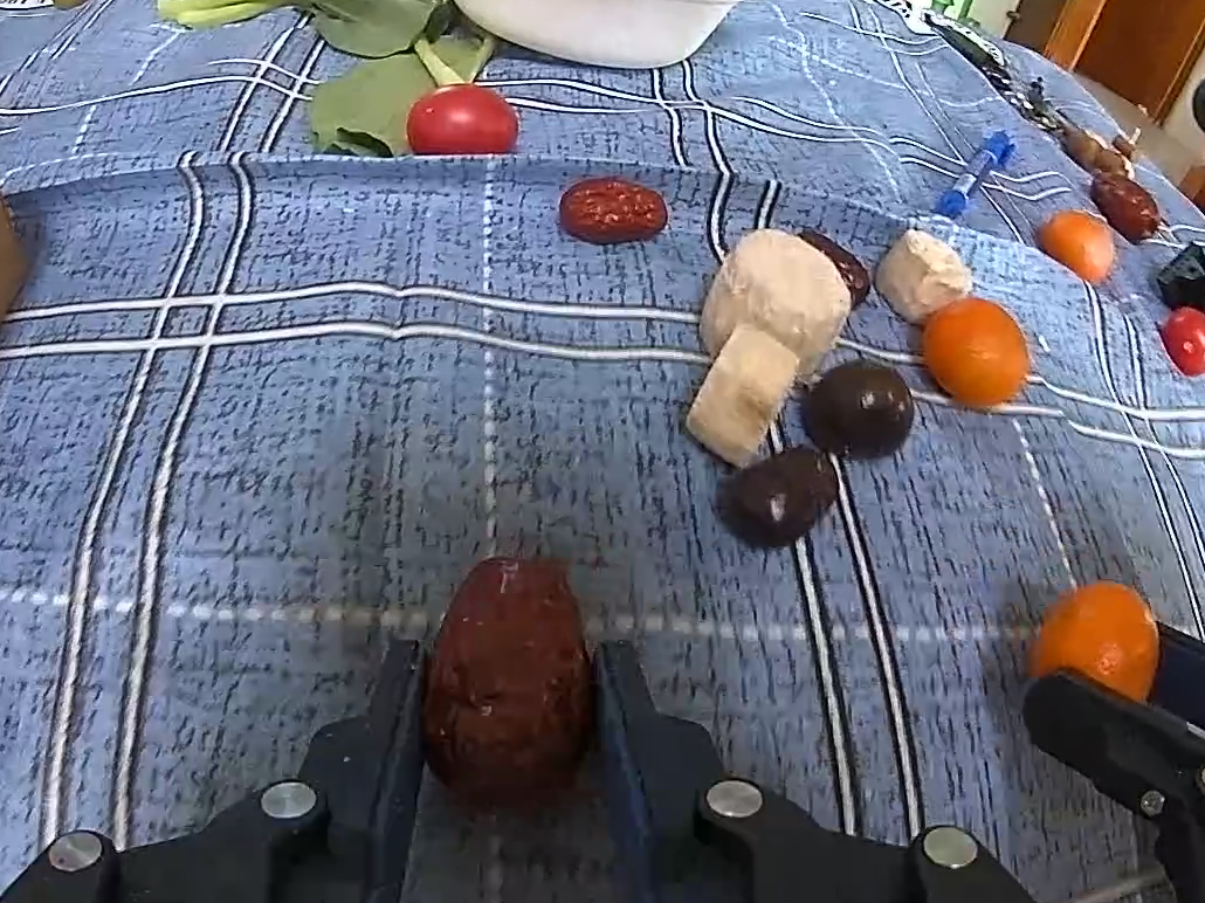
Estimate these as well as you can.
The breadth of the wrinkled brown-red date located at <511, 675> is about 2.5 cm.
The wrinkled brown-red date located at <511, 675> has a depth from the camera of 10.4 cm.
